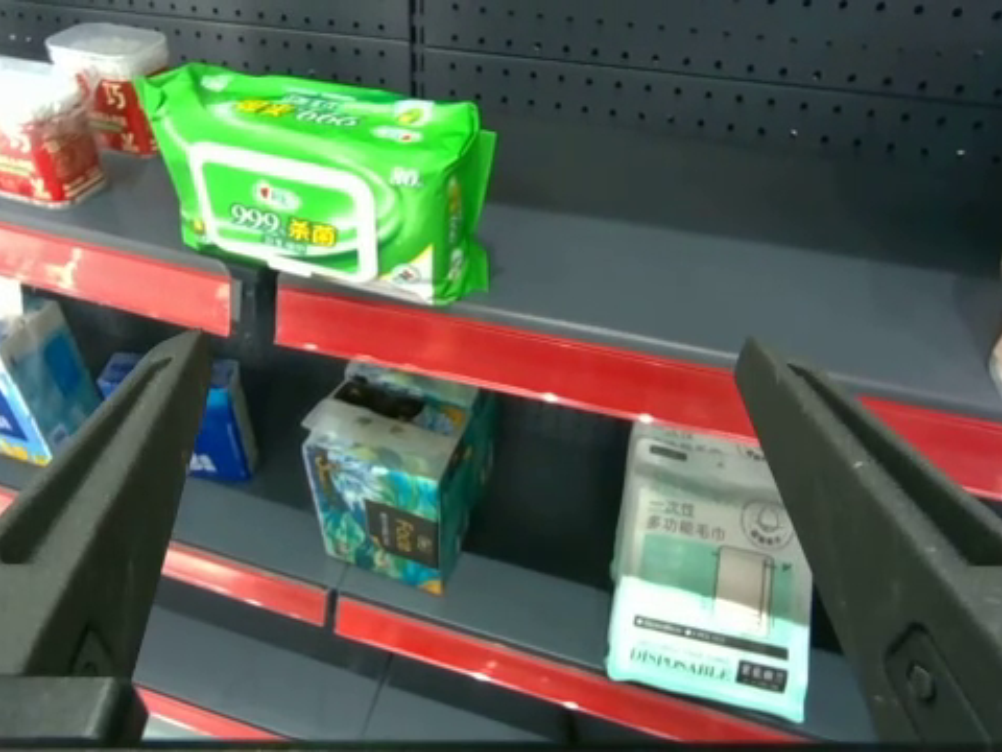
Question: how far the teal box located at (x=3, y=364) from the green wipes pack located at (x=328, y=174)
Measure in centimetres.
Answer: 54.2 centimetres

Question: What's the distance to the teal box located at (x=3, y=364) from the camera position (centimetres)?
Answer: 72.4 centimetres

Question: width of the green wipes pack located at (x=328, y=174) (centimetres)?
Answer: 11.2 centimetres

